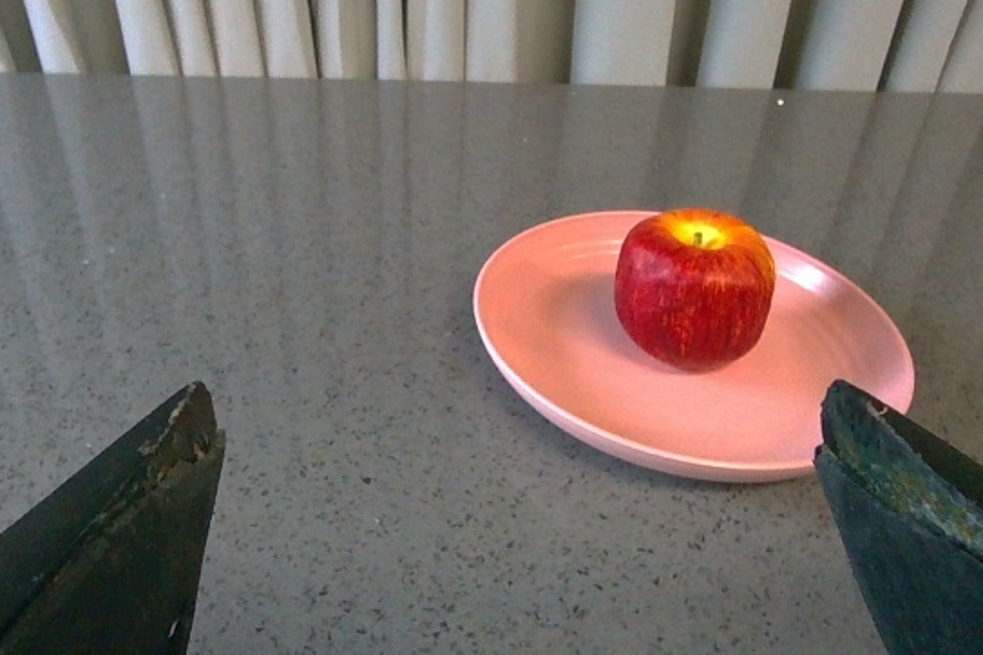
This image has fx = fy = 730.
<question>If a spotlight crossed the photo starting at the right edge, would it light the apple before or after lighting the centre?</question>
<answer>before</answer>
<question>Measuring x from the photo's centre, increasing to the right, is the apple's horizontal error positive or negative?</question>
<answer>positive</answer>
